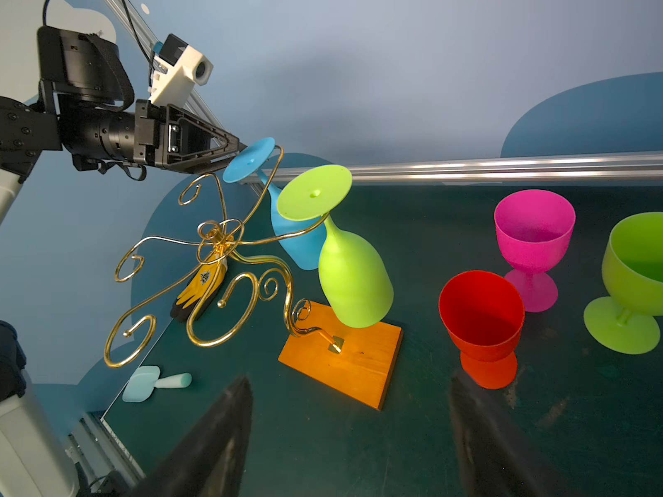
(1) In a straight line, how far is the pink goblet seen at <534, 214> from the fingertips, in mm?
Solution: 391
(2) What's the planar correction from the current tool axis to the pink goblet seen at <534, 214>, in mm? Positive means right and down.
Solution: [261, 68]
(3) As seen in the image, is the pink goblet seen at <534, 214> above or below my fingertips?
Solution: above
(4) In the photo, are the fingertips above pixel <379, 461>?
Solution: yes
